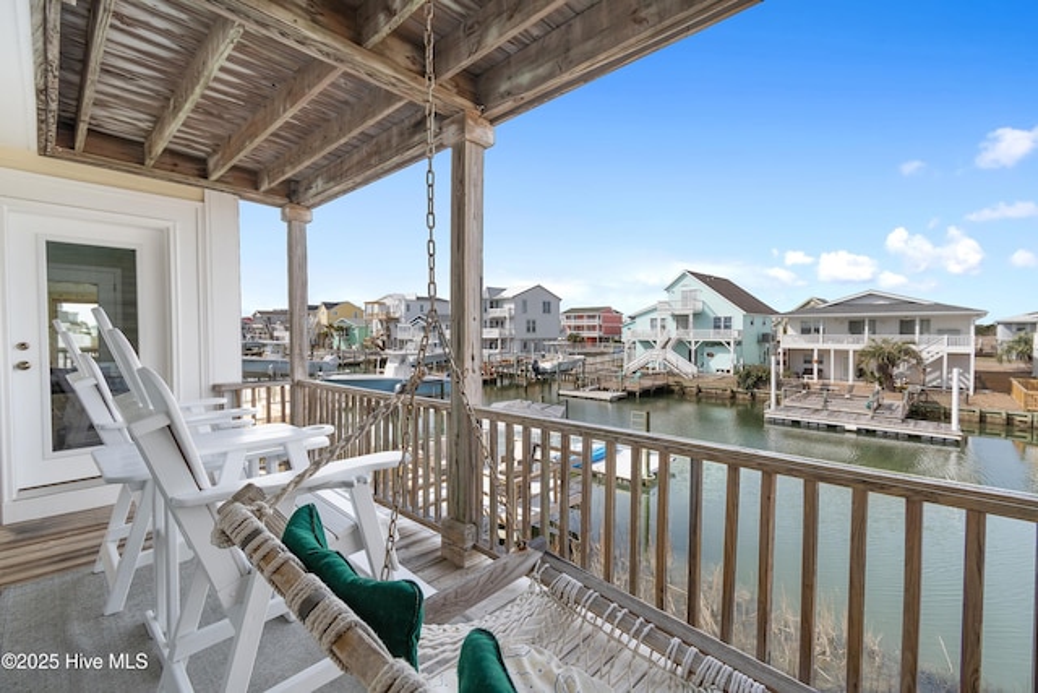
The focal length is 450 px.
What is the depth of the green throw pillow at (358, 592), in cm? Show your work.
Opposite edges: (294, 510), (420, 637)
True size ≈ 25.6 cm
Size in pixels = √((420 - 294)² + (637 - 510)²) = 179 px
Distance from the camera = focal length · true size / size in pixels = 450 · 25.6 / 179 = 64.4 cm
